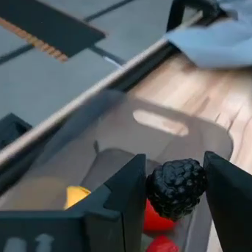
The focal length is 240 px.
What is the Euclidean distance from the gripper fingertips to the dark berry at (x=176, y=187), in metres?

0.019 metres

